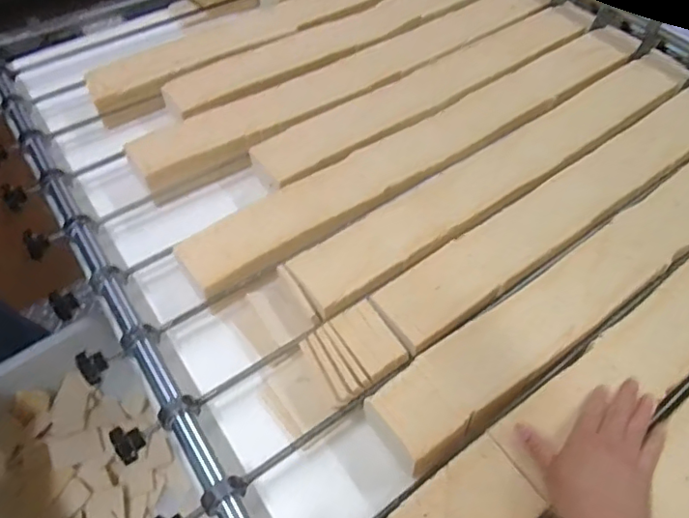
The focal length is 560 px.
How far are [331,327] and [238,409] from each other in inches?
5.01

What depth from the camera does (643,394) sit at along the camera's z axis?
508mm

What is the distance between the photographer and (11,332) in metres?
1.01

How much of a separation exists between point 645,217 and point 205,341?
51.9 cm

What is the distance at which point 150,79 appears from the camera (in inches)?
32.32

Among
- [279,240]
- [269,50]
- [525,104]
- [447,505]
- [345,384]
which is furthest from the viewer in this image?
[269,50]

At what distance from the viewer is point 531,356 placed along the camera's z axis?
1.767 ft

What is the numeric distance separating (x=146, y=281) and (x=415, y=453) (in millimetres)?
375

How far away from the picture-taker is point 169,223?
74.8cm

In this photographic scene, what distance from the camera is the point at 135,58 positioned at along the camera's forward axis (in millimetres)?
851

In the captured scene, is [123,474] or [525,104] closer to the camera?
[525,104]

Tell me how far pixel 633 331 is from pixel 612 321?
0.89 inches

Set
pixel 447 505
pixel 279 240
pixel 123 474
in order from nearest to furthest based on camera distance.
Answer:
pixel 447 505 < pixel 279 240 < pixel 123 474

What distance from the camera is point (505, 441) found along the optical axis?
0.48 metres

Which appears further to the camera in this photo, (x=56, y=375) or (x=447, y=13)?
(x=56, y=375)

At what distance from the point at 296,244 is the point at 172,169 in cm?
20.9

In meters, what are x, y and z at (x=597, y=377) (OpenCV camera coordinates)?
(0.238, 0.111, 0.522)

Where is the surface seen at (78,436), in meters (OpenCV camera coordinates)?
(-0.462, 0.309, 0.972)

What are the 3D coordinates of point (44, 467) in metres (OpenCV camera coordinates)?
(-0.495, 0.344, 0.924)

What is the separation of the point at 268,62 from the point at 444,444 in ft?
2.02

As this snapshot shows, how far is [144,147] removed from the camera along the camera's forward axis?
2.423 ft

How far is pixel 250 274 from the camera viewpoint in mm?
628

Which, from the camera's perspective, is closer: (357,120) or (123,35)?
(357,120)
